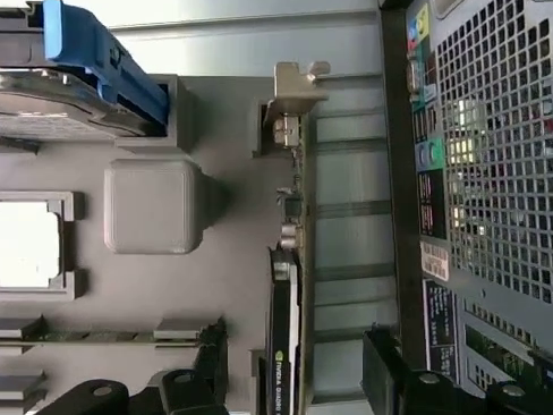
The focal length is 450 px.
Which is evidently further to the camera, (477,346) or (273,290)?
(477,346)

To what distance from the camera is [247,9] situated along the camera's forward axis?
0.277 m

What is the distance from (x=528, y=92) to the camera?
0.495ft

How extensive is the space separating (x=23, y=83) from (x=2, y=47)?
11 mm

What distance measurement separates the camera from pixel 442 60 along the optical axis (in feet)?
0.717

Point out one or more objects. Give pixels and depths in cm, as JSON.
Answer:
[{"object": "gpu", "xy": [282, 321], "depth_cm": 20.2}]

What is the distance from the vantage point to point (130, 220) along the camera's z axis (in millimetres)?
134

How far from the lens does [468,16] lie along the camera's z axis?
0.619ft

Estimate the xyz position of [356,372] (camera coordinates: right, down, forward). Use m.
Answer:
(0.052, 0.106, 0.287)

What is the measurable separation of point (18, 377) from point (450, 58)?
303 mm

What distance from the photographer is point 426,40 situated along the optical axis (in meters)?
0.235

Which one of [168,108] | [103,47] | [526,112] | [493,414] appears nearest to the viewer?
[493,414]

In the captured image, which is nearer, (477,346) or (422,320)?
(477,346)

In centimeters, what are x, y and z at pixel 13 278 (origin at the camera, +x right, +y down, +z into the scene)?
(-15.5, 4.2, 25.7)

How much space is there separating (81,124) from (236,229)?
0.115 m

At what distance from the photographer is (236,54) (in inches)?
10.93

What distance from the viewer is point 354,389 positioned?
0.287 metres

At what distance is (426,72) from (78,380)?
275mm
